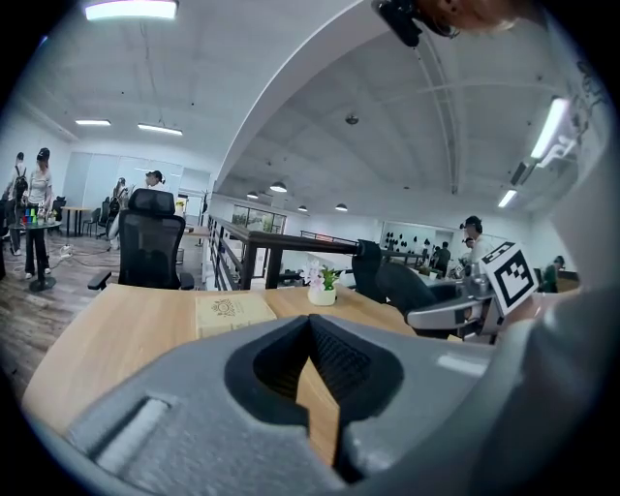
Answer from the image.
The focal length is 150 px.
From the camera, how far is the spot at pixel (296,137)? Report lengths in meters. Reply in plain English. The spot at pixel (296,137) sits about 3.42 m away.
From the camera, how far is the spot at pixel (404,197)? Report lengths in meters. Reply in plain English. The spot at pixel (404,197) sits about 5.29 m away.
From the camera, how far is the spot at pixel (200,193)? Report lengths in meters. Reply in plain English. The spot at pixel (200,193) sits about 3.81 m away.
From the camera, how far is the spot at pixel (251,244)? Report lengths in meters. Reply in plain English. The spot at pixel (251,244) sits about 0.68 m away.
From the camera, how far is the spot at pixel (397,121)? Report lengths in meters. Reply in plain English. The spot at pixel (397,121) sits about 2.21 m away.
